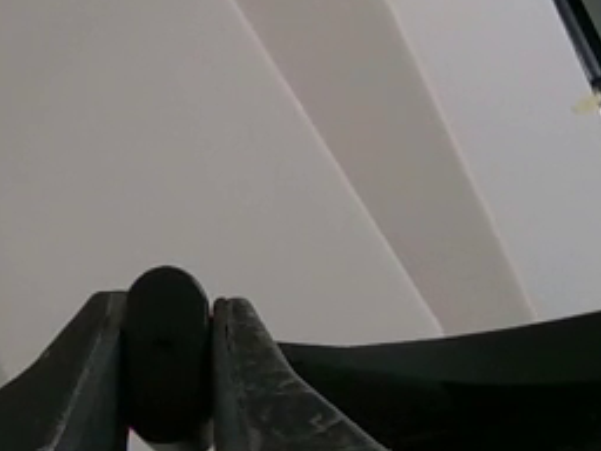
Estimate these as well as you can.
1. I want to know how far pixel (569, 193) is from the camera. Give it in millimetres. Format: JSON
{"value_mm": 2174}
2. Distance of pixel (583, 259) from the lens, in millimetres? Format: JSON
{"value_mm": 2180}
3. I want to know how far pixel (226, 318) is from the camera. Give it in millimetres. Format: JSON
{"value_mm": 129}
